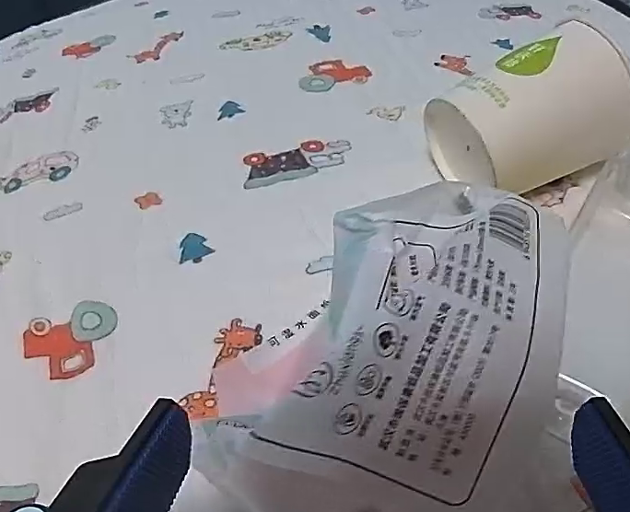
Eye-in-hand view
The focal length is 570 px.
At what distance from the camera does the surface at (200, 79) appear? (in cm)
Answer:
35.2 cm
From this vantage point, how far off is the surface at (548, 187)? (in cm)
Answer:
25.5 cm
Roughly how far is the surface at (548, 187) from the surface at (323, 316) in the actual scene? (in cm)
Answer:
12.9 cm
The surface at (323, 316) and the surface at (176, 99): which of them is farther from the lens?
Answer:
The surface at (176, 99)
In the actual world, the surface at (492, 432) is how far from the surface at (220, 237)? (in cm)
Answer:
15.6 cm
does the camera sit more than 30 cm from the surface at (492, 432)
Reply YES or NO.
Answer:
NO
